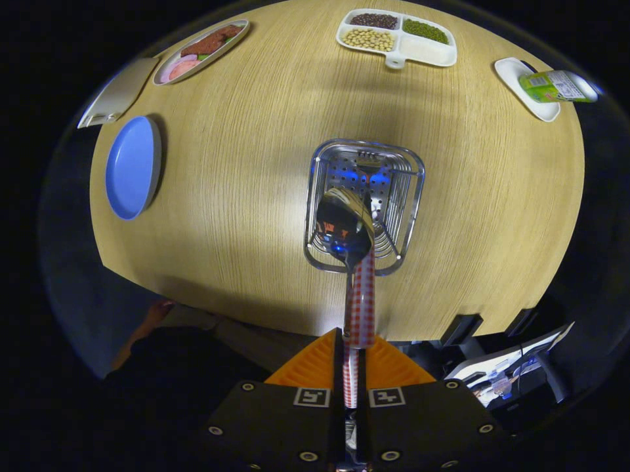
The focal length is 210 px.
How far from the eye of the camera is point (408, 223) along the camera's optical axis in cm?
22.4

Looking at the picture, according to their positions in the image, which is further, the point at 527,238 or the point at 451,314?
the point at 451,314

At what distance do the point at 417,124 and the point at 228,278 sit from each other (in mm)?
355

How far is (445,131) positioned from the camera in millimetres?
179

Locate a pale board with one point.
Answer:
(118, 92)

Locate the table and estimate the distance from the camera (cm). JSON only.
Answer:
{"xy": [241, 196], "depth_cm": 26.0}

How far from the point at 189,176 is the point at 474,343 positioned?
2.992 ft

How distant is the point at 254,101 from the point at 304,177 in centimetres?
13.5

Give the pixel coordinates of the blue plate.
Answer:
[132, 166]

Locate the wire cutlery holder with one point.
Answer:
(413, 196)

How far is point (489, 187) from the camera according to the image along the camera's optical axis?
7.49 inches

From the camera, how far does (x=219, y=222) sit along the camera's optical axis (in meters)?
0.282

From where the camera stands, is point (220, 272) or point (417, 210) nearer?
point (417, 210)

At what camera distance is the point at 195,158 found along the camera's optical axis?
25.2 cm

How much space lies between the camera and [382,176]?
204mm

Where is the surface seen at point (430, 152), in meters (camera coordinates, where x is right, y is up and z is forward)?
(0.122, 0.108, 0.194)

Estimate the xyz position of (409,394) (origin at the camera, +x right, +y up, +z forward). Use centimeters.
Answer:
(3.1, -6.7, 5.1)

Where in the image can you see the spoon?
[342, 229]

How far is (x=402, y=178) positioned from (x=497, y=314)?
0.337m

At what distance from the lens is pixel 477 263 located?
23.1cm

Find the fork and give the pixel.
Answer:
(369, 160)

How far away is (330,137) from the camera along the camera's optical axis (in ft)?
0.693

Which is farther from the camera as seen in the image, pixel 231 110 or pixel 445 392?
pixel 231 110
